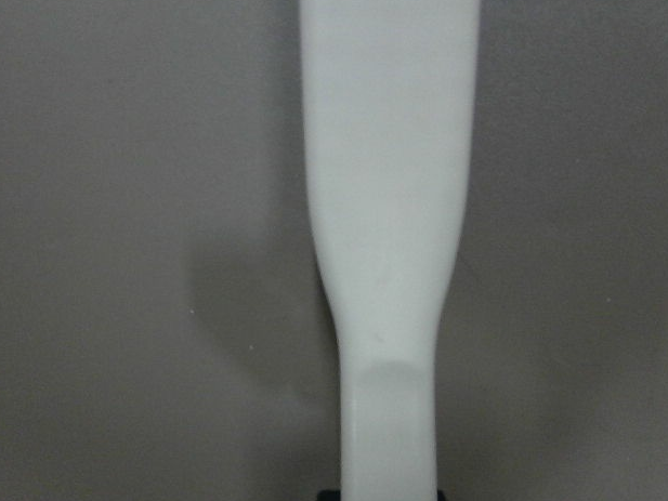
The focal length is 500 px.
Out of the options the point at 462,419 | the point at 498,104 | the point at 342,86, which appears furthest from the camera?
the point at 462,419

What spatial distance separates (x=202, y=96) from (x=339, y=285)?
0.286 ft

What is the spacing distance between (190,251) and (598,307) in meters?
0.14

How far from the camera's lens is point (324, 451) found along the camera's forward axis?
19.3 cm

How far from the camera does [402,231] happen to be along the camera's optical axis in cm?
12.7

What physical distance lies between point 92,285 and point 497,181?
0.15m

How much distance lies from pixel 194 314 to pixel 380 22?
121 mm

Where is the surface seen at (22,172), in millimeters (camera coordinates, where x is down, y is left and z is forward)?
(-29, 114, 183)

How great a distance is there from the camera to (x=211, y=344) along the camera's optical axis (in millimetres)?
189

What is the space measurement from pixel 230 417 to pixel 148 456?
0.04m

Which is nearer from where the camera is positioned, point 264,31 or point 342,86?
point 342,86

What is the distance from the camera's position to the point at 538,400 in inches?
7.11

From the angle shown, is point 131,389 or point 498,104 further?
point 131,389

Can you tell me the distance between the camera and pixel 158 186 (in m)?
0.18

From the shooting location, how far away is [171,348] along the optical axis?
7.52 inches

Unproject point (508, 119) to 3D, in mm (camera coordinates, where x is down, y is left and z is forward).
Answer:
(-43, -57, 163)

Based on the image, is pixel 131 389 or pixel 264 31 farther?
pixel 131 389

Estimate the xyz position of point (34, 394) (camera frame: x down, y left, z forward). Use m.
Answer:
(0.058, 0.120, 0.200)

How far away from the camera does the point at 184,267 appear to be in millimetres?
184

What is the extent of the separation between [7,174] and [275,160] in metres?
0.10

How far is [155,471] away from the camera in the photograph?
202 millimetres

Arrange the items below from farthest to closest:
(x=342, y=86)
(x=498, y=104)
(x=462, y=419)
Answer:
(x=462, y=419)
(x=498, y=104)
(x=342, y=86)

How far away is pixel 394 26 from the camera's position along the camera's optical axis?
0.407ft
